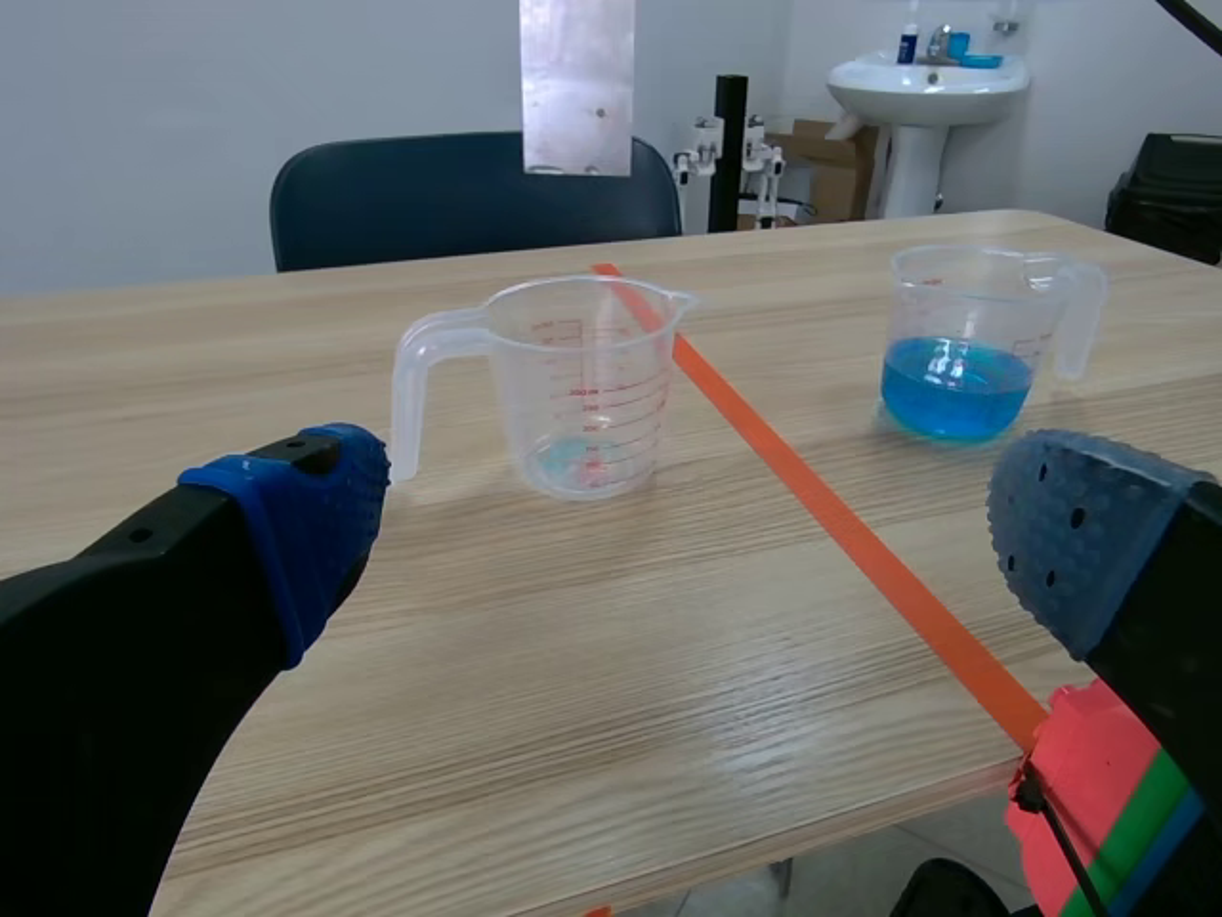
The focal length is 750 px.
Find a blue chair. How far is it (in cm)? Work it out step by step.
Location: (470, 191)
Endpoints: (270, 210), (673, 174)
Size in the image = sqrt((673 - 270)^2 + (210 - 174)^2) = 405 px
True size: about 41.0 cm
Distance = focal length * true size / size in the image = 750 * 41.0 / 405 = 75.9 cm
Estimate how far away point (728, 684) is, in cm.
27.3
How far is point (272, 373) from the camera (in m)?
0.49
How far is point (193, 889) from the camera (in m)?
0.21
